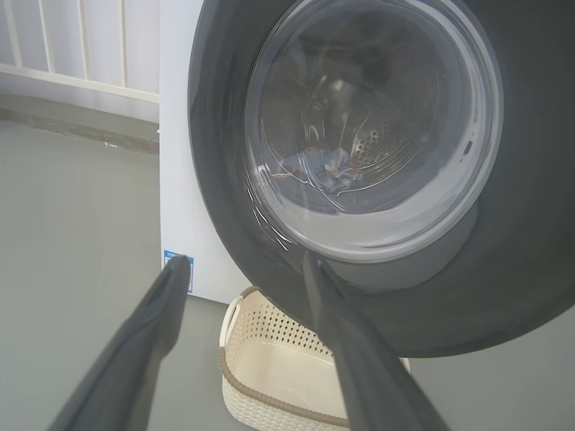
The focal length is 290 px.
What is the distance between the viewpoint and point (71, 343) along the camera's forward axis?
518 mm

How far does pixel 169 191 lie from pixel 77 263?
15.71 inches

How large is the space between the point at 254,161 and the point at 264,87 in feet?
0.36

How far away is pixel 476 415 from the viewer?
607 millimetres

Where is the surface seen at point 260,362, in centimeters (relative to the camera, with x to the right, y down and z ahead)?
(-5.4, 31.3, 59.8)

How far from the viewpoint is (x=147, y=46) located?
114.7 centimetres

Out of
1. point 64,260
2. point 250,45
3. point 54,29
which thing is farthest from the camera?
point 54,29

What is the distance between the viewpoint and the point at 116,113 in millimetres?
1336

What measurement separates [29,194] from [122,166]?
349mm

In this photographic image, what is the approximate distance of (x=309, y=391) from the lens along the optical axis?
1.863 feet

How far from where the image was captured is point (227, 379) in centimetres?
40.3

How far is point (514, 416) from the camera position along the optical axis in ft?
2.05

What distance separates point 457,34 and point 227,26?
0.30 metres

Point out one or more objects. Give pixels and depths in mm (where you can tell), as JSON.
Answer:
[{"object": "door glass", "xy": [368, 131]}, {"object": "white railing", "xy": [56, 76], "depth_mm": 1222}]

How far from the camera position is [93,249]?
0.75 m

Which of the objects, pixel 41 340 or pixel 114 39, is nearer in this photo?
pixel 41 340

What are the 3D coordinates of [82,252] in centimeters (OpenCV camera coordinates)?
(-55.5, 10.2, 73.0)

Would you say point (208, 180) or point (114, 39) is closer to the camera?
point (208, 180)
